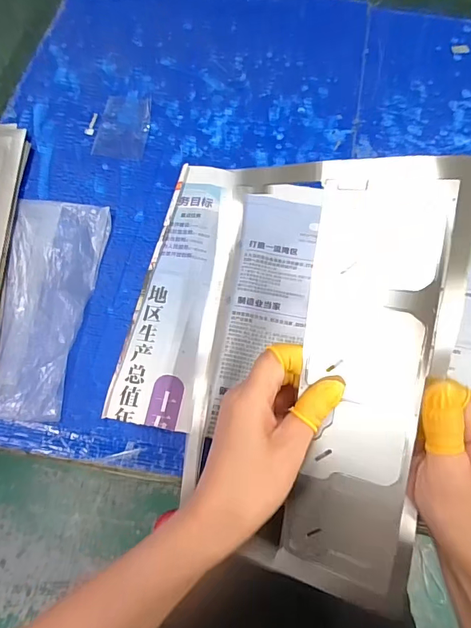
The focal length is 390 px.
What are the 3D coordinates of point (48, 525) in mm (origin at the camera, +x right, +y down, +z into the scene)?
(-476, 540, 1006)

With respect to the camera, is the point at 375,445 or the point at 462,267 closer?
the point at 462,267

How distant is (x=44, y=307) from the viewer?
0.36 meters

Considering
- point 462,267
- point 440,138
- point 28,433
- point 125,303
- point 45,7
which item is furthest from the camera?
point 45,7

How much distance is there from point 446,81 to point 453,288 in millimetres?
396

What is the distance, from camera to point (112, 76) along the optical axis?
47.9cm

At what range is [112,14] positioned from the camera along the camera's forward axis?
51.8cm

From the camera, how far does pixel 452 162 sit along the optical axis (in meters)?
0.22

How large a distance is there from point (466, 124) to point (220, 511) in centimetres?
49.7

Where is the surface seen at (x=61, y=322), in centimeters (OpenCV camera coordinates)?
(-15.9, 0.8, 36.1)

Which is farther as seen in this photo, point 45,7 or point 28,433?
point 45,7

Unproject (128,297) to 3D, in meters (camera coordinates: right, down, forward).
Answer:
(-0.104, -0.016, 0.382)

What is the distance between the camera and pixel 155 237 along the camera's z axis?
0.41m

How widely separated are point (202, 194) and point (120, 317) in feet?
0.51

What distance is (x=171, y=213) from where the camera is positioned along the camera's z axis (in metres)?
0.41

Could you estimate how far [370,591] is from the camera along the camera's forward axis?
27.0 centimetres

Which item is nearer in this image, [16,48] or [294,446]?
[294,446]

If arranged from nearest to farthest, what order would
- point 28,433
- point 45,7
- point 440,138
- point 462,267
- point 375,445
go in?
point 462,267 → point 375,445 → point 28,433 → point 440,138 → point 45,7

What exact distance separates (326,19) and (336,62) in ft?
0.26

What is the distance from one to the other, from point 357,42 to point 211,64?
19.2cm

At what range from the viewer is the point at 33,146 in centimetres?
43.8

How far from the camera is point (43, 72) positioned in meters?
0.49

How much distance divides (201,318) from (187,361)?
0.139 feet
